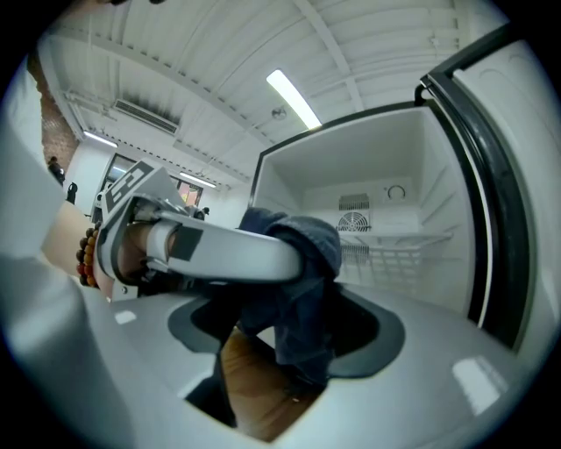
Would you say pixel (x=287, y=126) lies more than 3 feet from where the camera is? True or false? True
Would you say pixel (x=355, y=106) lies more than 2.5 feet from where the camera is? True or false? True
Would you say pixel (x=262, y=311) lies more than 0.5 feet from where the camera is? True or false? False
